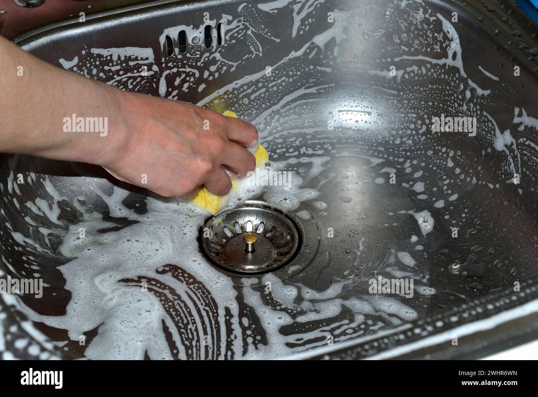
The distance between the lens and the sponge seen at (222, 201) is 0.667 metres.
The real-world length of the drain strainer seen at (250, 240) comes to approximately 0.081 metres.
